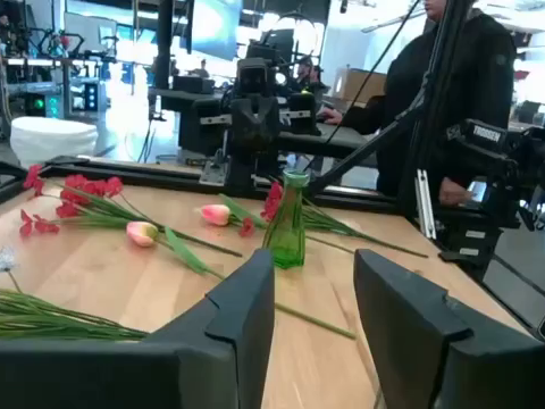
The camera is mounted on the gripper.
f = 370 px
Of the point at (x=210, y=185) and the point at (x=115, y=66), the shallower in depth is the point at (x=210, y=185).
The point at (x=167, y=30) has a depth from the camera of 46.6 inches.
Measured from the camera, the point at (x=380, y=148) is 29.5 inches away.
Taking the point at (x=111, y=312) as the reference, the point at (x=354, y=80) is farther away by 76.8 inches.
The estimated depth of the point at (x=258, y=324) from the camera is 3.0 inches.
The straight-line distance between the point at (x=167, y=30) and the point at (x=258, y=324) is 51.0 inches.
